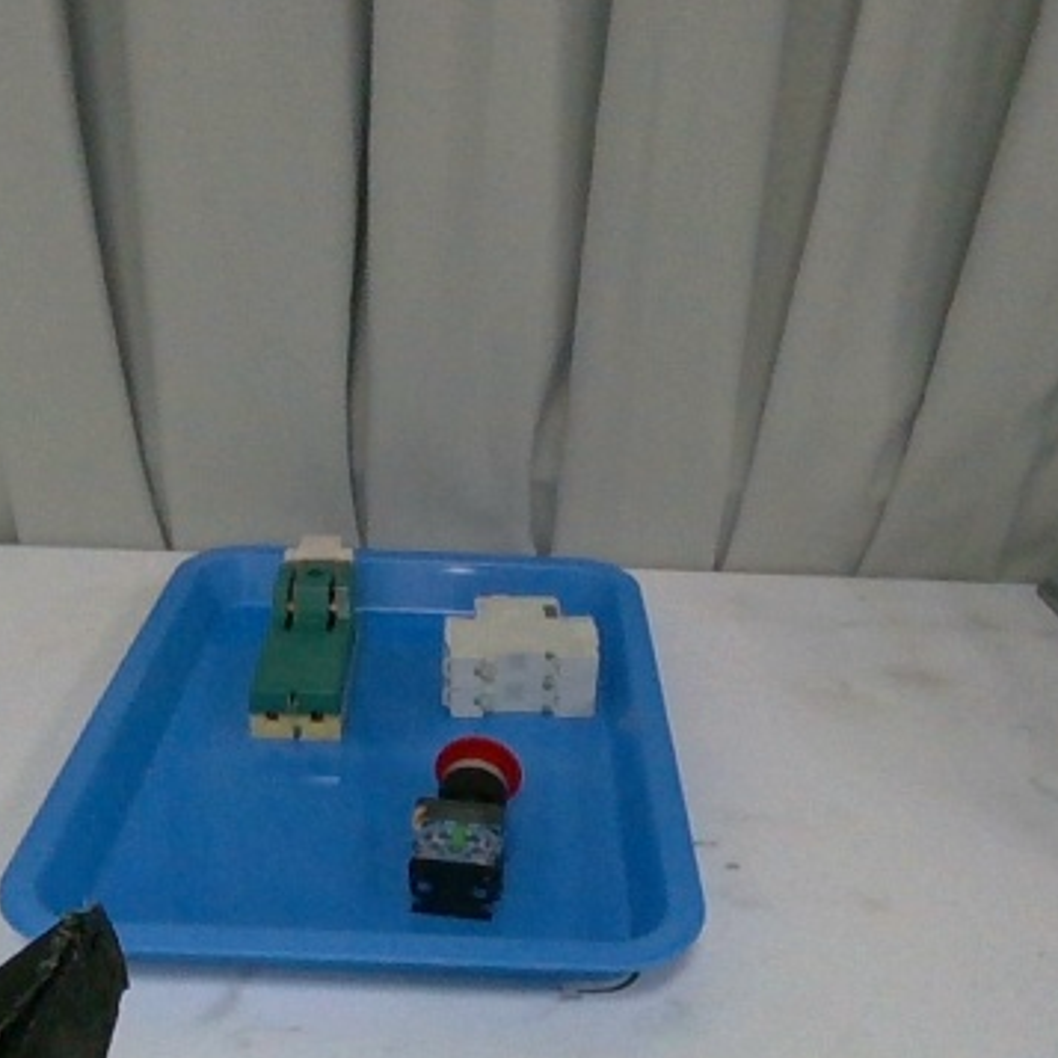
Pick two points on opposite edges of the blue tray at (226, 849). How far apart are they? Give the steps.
Physical span ≈ 26.0 cm
Edges: (75, 747), (676, 775)
Span in the image = √((676 - 75)² + (775 - 747)²) = 602 px
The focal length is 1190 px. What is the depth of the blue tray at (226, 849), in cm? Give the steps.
Distance from the camera = focal length · physical span / span in the image = 1190 · 26.0 / 602 = 51.4 cm
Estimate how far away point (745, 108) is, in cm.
57.4
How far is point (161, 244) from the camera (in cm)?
61.8
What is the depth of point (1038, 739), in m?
0.595
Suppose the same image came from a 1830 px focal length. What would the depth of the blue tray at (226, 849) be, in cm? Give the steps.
Distance from the camera = focal length · physical span / span in the image = 1830 · 26.0 / 602 = 79.0 cm
